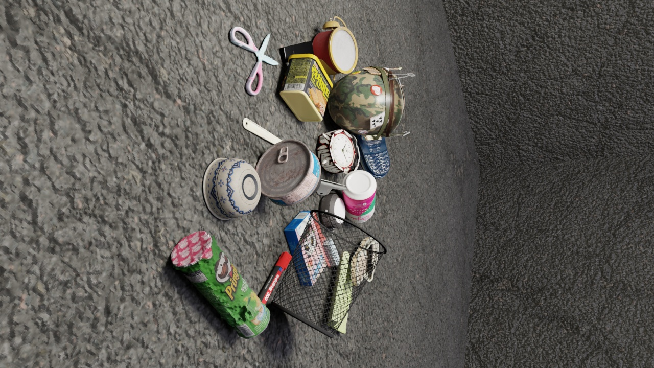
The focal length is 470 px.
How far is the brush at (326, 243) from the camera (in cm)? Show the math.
Edges: (315, 212), (335, 266)
Real size across the line of sight ≈ 14.5 cm
Size in pixels = sqrt((335 - 315)^2 + (266 - 212)^2) = 58 px
Distance = focal length * real size / size in pixels = 470 * 14.5 / 58 = 117.5 cm
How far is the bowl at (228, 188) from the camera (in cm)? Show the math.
Edges: (226, 158), (226, 220)
Real size across the line of sight ≈ 11.2 cm
Size in pixels = 220 - 158 = 62 px
Distance = focal length * real size / size in pixels = 470 * 11.2 / 62 = 84.9 cm
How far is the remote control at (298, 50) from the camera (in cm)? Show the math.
Edges: (280, 56), (312, 47)
Real size across the line of sight ≈ 8.1 cm
Size in pixels = sqrt((312 - 280)^2 + (56 - 47)^2) = 33 px
Distance = focal length * real size / size in pixels = 470 * 8.1 / 33 = 115.4 cm
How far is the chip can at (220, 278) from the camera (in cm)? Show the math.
Edges: (181, 239), (261, 333)
Real size across the line of sight ≈ 20.9 cm
Size in pixels = sqrt((261 - 181)^2 + (333 - 239)^2) = 123 px
Distance = focal length * real size / size in pixels = 470 * 20.9 / 123 = 79.9 cm
